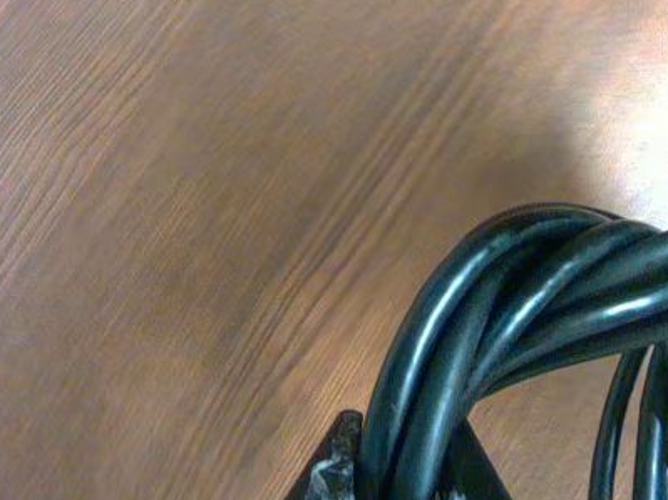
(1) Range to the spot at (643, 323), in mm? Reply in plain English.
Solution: It's roughly 93 mm from the lens.
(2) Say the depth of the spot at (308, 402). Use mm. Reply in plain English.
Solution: Around 291 mm.
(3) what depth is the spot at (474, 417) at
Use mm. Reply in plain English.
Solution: About 274 mm.
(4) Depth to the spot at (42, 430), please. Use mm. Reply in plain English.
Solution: That's 315 mm.
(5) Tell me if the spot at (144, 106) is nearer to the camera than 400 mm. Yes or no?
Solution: Yes.
